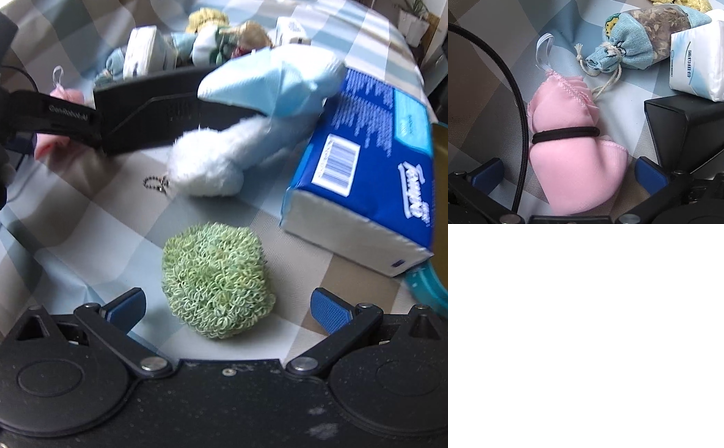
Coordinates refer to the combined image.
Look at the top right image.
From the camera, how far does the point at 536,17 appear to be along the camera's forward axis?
165 mm

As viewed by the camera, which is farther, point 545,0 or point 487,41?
point 545,0

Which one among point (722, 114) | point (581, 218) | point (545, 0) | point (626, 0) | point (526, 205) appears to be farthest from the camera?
point (626, 0)

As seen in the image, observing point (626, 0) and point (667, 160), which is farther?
point (626, 0)

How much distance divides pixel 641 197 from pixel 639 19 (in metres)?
0.140

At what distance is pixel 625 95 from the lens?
16.6cm

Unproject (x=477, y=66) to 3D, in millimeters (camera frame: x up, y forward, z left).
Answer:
(30, 118, 71)

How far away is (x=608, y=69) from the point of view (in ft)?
0.506

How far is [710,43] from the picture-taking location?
0.105m

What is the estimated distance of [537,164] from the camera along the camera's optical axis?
113mm

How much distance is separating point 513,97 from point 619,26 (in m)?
0.099

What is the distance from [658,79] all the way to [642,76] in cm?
1.6

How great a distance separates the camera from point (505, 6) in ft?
0.423

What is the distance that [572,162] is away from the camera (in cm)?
11.1

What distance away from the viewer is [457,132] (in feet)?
0.363

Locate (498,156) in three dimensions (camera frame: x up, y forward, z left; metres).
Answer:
(-0.032, 0.133, 0.063)

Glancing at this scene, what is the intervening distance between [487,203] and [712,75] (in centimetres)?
13.5
